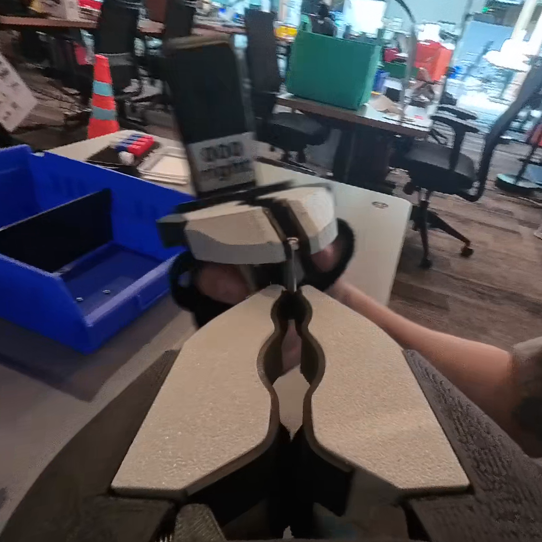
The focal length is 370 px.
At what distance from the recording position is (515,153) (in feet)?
15.13

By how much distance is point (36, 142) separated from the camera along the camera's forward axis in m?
3.02

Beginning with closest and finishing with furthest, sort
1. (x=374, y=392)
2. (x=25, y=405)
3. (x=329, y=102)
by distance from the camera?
(x=374, y=392)
(x=25, y=405)
(x=329, y=102)

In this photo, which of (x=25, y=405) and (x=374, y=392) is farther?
(x=25, y=405)

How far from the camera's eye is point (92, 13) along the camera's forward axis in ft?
10.16

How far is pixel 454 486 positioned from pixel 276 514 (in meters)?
0.24

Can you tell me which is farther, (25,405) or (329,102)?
(329,102)

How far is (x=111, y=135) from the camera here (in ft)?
3.24

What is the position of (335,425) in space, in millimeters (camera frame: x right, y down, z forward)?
(13, 32, 70)

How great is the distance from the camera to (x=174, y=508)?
58mm

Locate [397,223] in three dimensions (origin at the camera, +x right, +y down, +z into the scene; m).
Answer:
(0.259, -0.088, 0.742)

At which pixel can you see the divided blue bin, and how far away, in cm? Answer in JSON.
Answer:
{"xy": [12, 240], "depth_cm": 41.7}

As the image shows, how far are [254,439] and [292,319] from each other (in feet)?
0.19

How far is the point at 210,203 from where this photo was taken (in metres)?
0.20

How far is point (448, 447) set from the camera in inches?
2.52

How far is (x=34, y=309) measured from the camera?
14.18 inches

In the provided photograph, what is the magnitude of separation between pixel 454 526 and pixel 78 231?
527mm

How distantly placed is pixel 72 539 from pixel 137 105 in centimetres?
482.2
